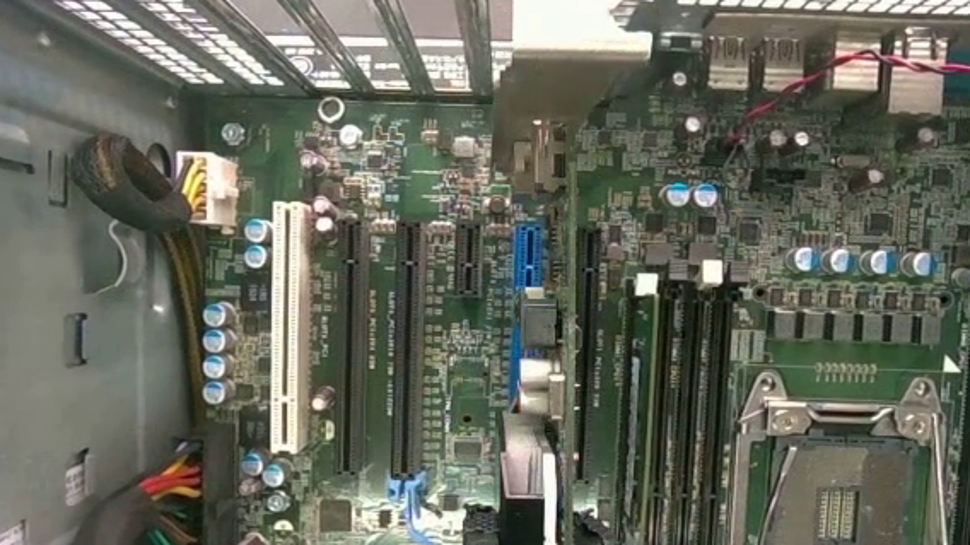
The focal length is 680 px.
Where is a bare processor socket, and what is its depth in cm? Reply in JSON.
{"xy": [834, 504], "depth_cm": 24.2}
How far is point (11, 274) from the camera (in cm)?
15.8
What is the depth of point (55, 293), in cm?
17.4
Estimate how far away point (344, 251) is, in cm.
23.4
